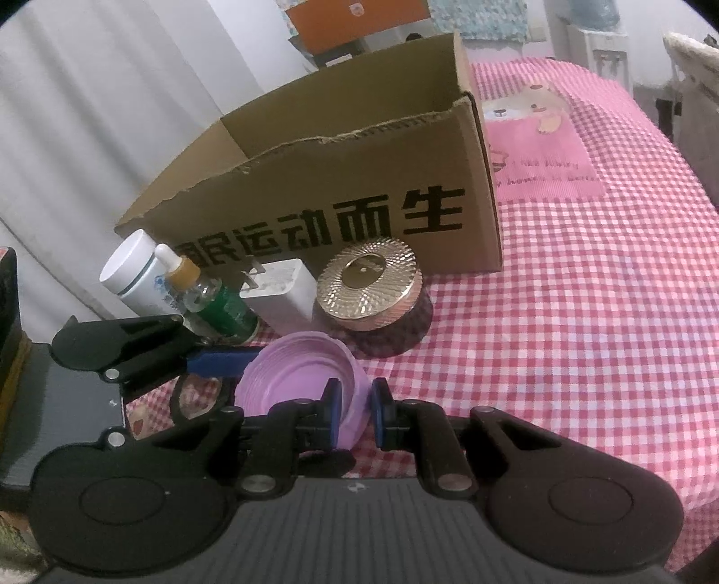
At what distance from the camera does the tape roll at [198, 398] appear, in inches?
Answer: 8.6 inches
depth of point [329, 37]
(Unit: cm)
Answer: 82.7 centimeters
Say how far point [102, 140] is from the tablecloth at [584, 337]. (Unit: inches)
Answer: 53.3 inches
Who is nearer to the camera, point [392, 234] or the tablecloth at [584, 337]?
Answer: the tablecloth at [584, 337]
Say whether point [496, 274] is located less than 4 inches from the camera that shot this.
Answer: nope
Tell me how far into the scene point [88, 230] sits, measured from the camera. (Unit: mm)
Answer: 828 millimeters
